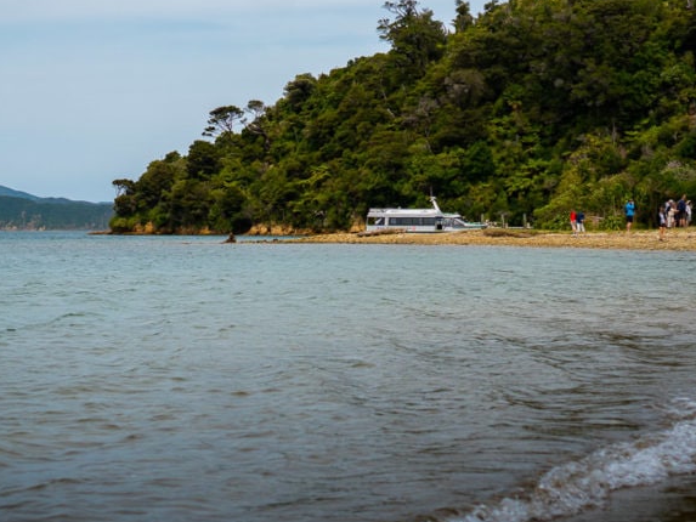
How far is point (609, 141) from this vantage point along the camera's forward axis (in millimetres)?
63730

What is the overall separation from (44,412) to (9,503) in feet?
7.54

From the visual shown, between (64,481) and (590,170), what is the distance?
198 feet

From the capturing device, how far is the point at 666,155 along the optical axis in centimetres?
5333

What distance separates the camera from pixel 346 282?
2103 cm

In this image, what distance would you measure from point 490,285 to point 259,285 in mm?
5926

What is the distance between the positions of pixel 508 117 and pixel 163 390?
234ft

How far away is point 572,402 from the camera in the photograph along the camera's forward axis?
6.56 meters

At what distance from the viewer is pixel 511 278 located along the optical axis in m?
21.1

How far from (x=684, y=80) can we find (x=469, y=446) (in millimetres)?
65600

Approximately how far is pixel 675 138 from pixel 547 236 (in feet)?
63.2

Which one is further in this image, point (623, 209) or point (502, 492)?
point (623, 209)

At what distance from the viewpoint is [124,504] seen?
432 centimetres

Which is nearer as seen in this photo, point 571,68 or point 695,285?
point 695,285

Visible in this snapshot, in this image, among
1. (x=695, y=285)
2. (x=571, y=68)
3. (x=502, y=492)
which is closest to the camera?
(x=502, y=492)

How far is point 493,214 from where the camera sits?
65902mm

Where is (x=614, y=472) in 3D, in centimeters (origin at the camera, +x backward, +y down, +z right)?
(-467, 127, 160)

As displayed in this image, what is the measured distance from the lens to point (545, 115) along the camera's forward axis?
7233 centimetres

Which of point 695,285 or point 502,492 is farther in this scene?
point 695,285

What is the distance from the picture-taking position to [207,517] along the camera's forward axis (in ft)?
13.4

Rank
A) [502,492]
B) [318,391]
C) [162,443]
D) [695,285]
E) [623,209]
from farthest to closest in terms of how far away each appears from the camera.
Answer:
[623,209], [695,285], [318,391], [162,443], [502,492]

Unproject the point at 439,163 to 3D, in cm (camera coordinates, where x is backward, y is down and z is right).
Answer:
(-7317, -924, 861)

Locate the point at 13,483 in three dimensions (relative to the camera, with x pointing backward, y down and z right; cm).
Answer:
(-474, 134, -201)
